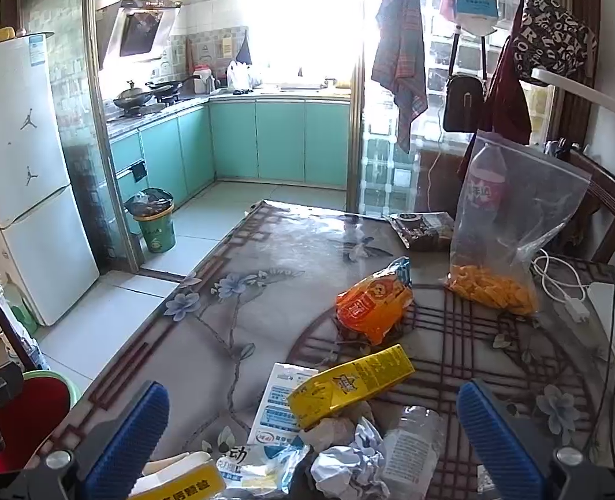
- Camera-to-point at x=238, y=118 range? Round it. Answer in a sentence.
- The distance from the camera to the point at x=238, y=118 comes out to 2.7 m.
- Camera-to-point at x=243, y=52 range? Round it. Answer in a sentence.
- The distance from the camera to the point at x=243, y=52 comes out to 2.9 m.
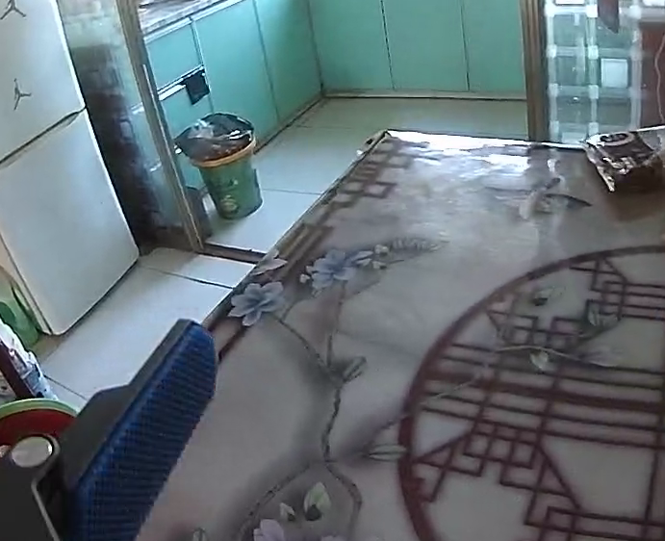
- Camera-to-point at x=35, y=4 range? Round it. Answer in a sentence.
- The distance from the camera to the point at x=35, y=4 comes out to 1.5 m.
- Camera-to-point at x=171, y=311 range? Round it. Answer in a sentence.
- The distance from the camera to the point at x=171, y=311 comes out to 1.9 m.
